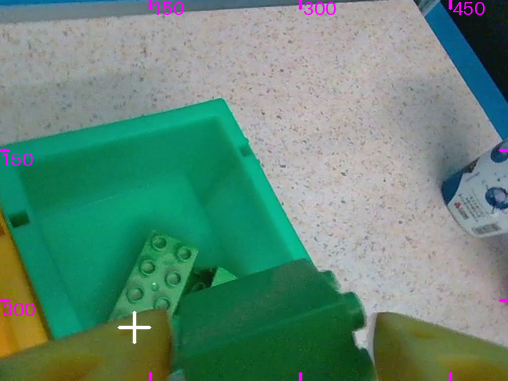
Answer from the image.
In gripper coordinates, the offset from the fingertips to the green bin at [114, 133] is 7.7 cm left, 1.0 cm up and 11.3 cm forward.
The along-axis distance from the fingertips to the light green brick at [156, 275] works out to 11.0 cm.
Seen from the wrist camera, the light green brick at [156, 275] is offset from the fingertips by 6.6 cm left.
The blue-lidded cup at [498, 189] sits 30.2 cm from the gripper's fingertips.
